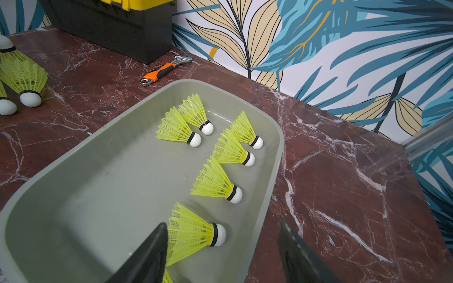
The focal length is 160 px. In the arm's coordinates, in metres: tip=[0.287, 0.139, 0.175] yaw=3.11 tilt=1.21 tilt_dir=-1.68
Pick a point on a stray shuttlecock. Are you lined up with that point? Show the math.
Stray shuttlecock: at (230, 152)
Spot straight below the gripper: (199, 265)
Offset right in the image ≈ 0.033 m
Offset up in the image ≈ 0.144 m
Image right, in the arm's axes = (cos(yaw), sin(yaw)) = (cos(3.11), sin(3.11)) = (-1.000, 0.032)
Image up, in the arm's axes = (-sin(yaw), cos(yaw)) = (-0.032, -1.000)
Move = offset right × image right + offset up × image up = 0.033 × (-1.000, 0.032) + 0.144 × (-0.032, -1.000) = (-0.038, -0.143) m
New position = tip + move = (0.287, 0.139) + (-0.038, -0.143) = (0.249, -0.004) m
Distance to move = √((-0.038)² + (-0.143)²) = 0.148 m
Lined up (within 0.02 m)? 0.148 ≥ 0.02, so no
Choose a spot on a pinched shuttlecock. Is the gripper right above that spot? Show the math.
Pinched shuttlecock: at (192, 234)
Spot straight below the gripper: (199, 265)
Offset right in the image ≈ -0.016 m
Offset up in the image ≈ 0.024 m
Image right, in the arm's axes = (cos(yaw), sin(yaw)) = (cos(3.11), sin(3.11)) = (-1.000, 0.032)
Image up, in the arm's axes = (-sin(yaw), cos(yaw)) = (-0.032, -1.000)
Move = offset right × image right + offset up × image up = -0.016 × (-1.000, 0.032) + 0.024 × (-0.032, -1.000) = (0.015, -0.025) m
New position = tip + move = (0.287, 0.139) + (0.015, -0.025) = (0.302, 0.114) m
Distance to move = √(0.015² + (-0.025)²) = 0.029 m
Lined up (within 0.02 m)? 0.029 ≥ 0.02, so no
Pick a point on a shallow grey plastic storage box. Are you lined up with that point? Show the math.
Shallow grey plastic storage box: at (84, 212)
Spot straight below the gripper: (199, 265)
Offset right in the image ≈ -0.166 m
Offset up in the image ≈ 0.049 m
Image right, in the arm's axes = (cos(yaw), sin(yaw)) = (cos(3.11), sin(3.11)) = (-1.000, 0.032)
Image up, in the arm's axes = (-sin(yaw), cos(yaw)) = (-0.032, -1.000)
Move = offset right × image right + offset up × image up = -0.166 × (-1.000, 0.032) + 0.049 × (-0.032, -1.000) = (0.164, -0.054) m
New position = tip + move = (0.287, 0.139) + (0.164, -0.054) = (0.451, 0.085) m
Distance to move = √(0.164² + (-0.054)²) = 0.173 m
Lined up (within 0.02 m)? 0.173 ≥ 0.02, so no
